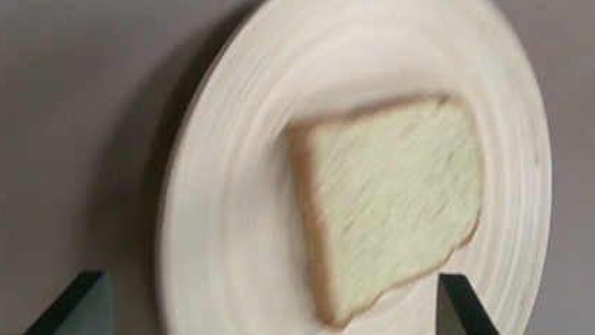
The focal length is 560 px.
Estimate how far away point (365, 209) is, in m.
0.322
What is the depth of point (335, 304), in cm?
30.8
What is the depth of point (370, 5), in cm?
33.4
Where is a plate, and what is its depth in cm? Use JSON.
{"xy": [233, 219], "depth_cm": 27.8}
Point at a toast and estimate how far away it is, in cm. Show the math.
Position in the image: (391, 197)
Endpoints: (378, 107), (407, 282)
Span in the image = sqrt((407 - 378)**2 + (282 - 107)**2) = 177 px
Actual span ~ 11.0 cm
Depth = focal length * actual span / span in the image = 560 * 11.0 / 177 = 34.8 cm
